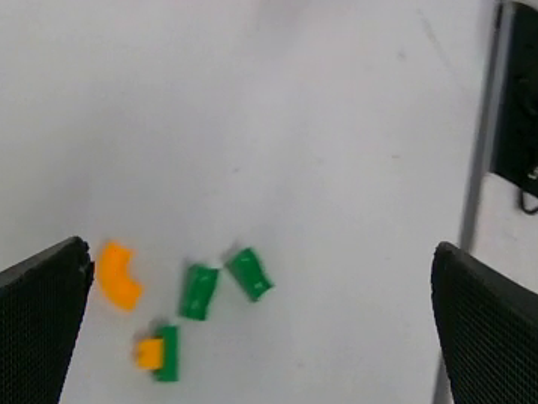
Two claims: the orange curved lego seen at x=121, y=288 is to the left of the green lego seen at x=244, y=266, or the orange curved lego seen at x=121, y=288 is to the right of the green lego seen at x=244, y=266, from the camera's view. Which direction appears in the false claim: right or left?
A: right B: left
A: right
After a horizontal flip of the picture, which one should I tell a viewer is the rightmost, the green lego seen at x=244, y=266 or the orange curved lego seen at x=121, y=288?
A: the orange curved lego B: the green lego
A: the orange curved lego
